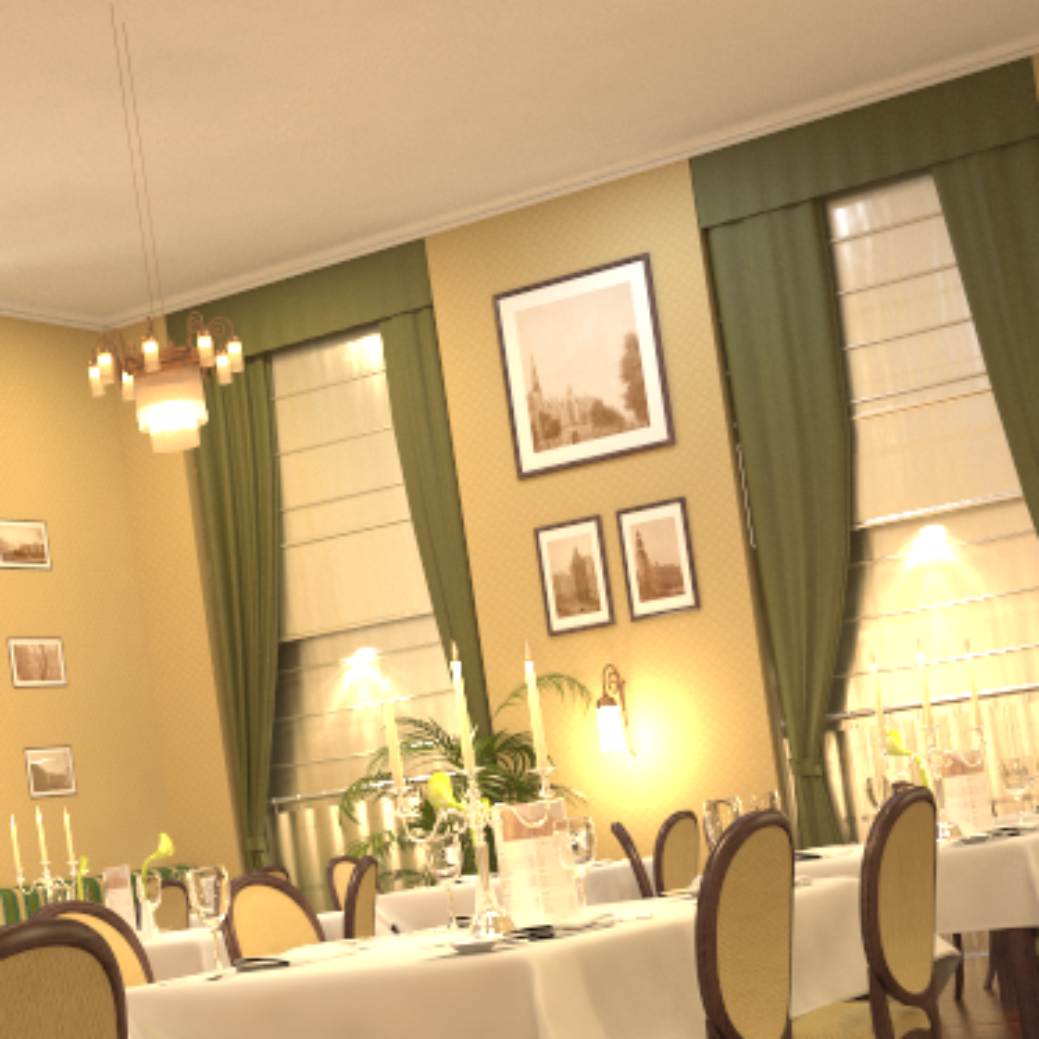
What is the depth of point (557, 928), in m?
4.934
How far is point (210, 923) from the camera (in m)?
5.080
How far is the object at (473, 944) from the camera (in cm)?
469.1
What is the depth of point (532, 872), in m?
5.474
